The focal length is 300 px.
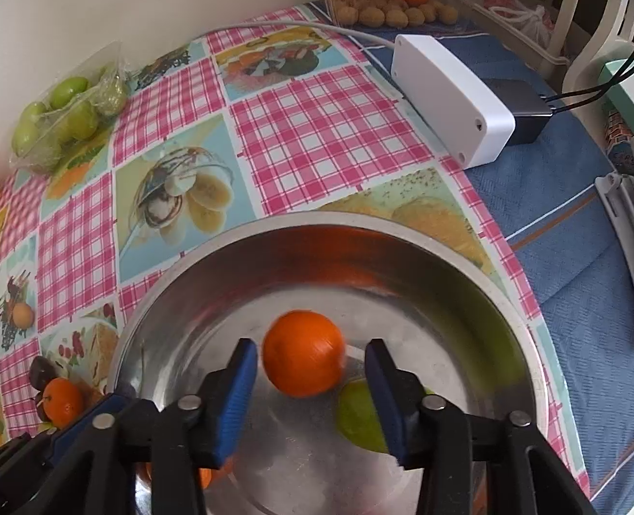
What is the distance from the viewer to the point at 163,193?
20.7 cm

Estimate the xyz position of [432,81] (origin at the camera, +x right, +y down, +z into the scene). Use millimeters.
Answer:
(82, -125, 173)

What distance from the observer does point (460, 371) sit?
0.139 metres

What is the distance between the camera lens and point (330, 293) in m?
0.164

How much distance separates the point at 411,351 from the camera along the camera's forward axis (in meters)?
0.149

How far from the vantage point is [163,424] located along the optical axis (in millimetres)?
61

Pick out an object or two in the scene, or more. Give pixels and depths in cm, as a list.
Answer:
- white box [450,97]: 16.4 cm
- bowl [472,322]: 13.4 cm
- blurred tangerine [303,352]: 11.7 cm
- green fruit [358,413]: 11.6 cm

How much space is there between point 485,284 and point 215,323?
14.7cm

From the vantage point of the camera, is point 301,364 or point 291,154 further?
point 291,154

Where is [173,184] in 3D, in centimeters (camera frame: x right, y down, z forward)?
(-11.1, -5.7, 20.8)

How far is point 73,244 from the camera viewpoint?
0.206m

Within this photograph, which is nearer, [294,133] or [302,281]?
[302,281]

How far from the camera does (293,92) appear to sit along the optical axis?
8.96 inches

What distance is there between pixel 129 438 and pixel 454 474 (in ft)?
0.263

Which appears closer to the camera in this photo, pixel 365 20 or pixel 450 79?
pixel 450 79

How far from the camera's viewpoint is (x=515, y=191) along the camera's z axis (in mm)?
176

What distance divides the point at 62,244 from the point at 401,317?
0.297 m

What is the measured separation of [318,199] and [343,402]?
0.122m
